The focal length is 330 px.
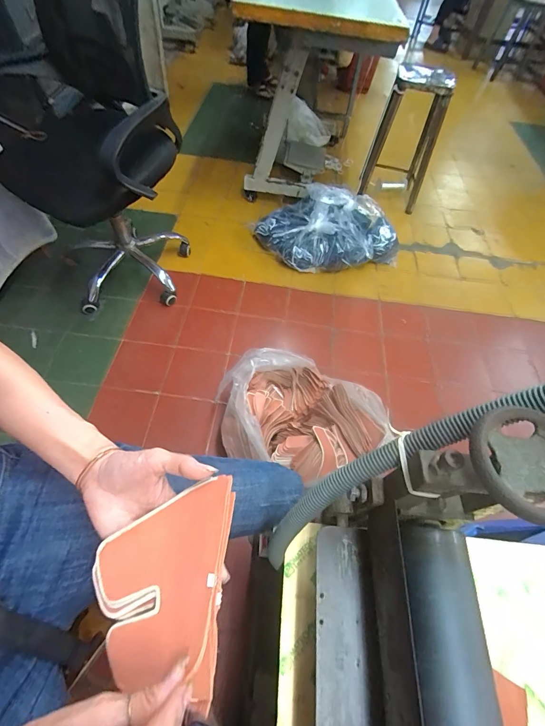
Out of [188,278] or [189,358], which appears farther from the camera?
[188,278]

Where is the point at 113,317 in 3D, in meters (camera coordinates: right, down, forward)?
(-0.596, -0.171, 1.242)

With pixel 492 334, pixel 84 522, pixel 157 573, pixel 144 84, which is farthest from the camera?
pixel 492 334

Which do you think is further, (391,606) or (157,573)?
(391,606)

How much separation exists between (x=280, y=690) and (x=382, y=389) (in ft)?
3.106

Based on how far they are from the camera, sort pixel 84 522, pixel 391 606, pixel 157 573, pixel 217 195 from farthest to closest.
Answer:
pixel 217 195, pixel 84 522, pixel 391 606, pixel 157 573

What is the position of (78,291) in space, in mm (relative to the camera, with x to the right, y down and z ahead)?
(-752, -276, 1283)

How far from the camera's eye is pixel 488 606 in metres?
0.438

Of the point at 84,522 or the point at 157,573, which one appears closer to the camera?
the point at 157,573

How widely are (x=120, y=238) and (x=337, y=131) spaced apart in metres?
1.370

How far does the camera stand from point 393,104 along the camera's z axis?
1.329 meters

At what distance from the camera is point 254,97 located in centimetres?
200.0

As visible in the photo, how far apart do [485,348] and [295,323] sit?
2.447ft

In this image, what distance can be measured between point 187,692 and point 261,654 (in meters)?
0.628

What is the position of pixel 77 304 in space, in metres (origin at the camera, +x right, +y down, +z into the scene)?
(-0.743, -0.222, 1.258)

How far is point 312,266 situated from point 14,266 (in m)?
1.137

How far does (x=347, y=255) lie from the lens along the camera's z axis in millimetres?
1397

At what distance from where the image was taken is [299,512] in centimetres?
38.6

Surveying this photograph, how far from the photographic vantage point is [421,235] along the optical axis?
5.001 feet

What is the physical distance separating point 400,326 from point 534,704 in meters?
1.136

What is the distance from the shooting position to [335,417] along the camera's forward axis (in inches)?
36.34

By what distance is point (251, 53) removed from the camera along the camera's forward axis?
216.5cm

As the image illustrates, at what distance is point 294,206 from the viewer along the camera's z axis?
1514 millimetres
